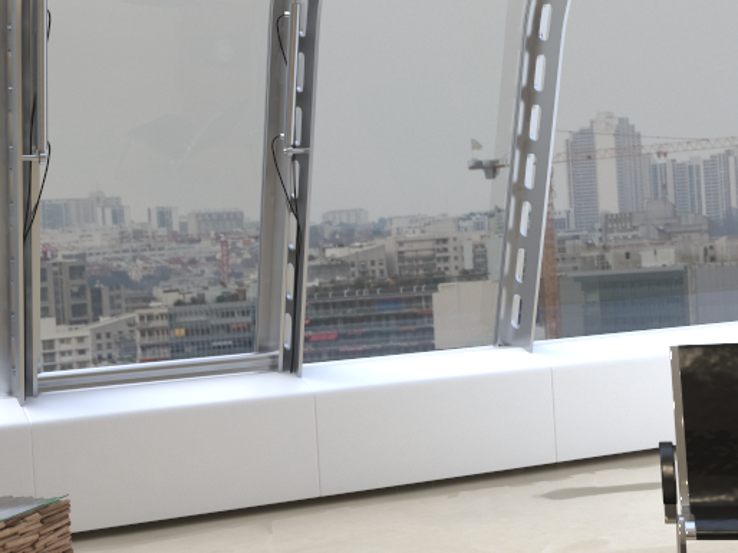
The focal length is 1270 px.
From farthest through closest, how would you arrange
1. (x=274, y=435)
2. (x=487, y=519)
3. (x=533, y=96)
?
(x=533, y=96), (x=274, y=435), (x=487, y=519)

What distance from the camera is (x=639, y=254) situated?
27.5 feet

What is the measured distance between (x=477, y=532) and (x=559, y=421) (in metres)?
1.65

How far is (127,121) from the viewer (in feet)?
21.9

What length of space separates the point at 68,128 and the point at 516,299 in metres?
3.00

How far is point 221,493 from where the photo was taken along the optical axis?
6780 millimetres

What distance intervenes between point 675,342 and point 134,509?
366 cm

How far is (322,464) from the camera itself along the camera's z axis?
277 inches

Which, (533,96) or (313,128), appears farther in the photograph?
(533,96)

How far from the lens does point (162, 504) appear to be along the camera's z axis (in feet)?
21.8

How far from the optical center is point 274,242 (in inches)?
281

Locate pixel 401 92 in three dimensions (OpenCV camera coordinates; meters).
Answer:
(0.19, -1.06, 7.32)

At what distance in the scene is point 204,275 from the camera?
711 cm

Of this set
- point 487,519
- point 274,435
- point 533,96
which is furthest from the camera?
point 533,96

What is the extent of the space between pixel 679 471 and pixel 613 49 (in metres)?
3.76

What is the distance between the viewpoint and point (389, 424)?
284 inches

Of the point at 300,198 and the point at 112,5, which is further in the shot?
the point at 300,198

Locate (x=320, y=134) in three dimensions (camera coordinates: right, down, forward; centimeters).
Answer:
(-27, -80, 717)

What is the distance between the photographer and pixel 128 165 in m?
6.75

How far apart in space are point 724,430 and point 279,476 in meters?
2.84

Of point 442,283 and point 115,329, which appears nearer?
point 115,329

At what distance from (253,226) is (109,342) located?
1.02 meters

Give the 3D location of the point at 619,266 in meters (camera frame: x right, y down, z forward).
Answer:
(1.63, -0.07, 8.34)
